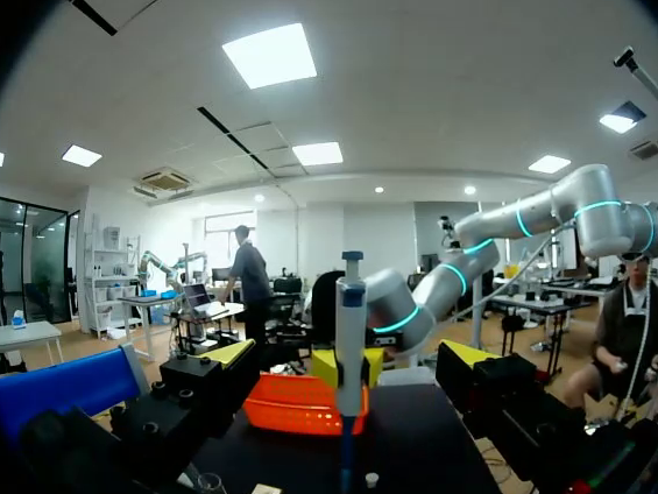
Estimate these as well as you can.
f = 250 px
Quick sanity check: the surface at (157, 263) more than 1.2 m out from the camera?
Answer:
Yes.
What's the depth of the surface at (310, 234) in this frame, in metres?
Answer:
Somewhere near 5.368 m.
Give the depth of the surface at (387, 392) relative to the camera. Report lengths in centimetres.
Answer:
About 62.2 cm from the camera.
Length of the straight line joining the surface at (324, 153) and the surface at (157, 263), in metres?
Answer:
Straight line: 2.481 m.
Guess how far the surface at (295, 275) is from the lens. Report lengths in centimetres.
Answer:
The surface at (295, 275) sits about 520.4 cm away.
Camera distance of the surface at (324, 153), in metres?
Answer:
The surface at (324, 153) sits about 3.136 m away.
